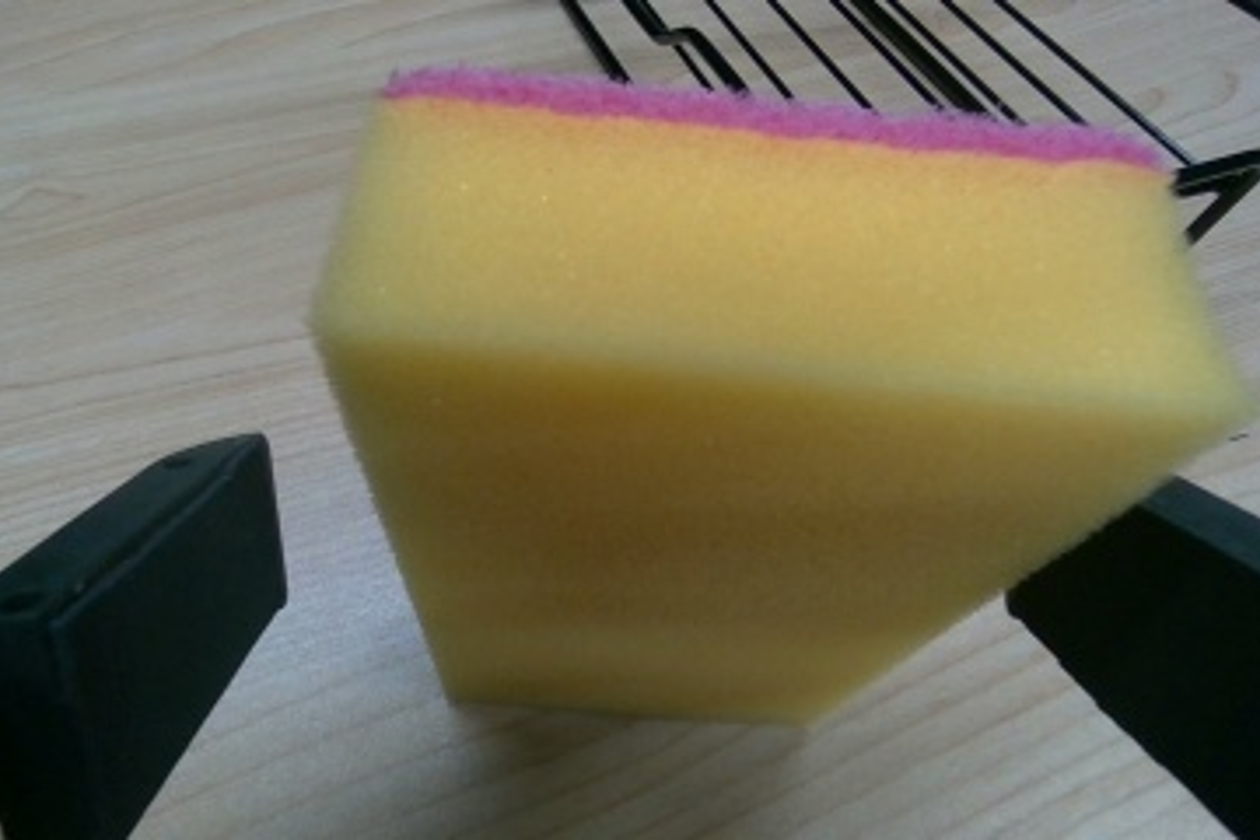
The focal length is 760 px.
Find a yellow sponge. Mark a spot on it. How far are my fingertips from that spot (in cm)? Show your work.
Where the fingertips would meet: at (632, 471), depth ≈ 11.4 cm
Yellow sponge: at (754, 421), depth ≈ 6.0 cm
Forward = object depth - fingertip depth = 6.0 - 11.4 = -5.4 cm
Right of the fingertips ≈ 0.5 cm
Down from the fingertips ≈ -0.7 cm
Straight-line distance = √(forward² + right² + down²) = √((-5.4)² + 0.5² + (-0.7)²) = 5.5 cm
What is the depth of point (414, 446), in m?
0.07
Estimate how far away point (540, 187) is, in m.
0.06
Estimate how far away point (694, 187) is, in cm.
6.2
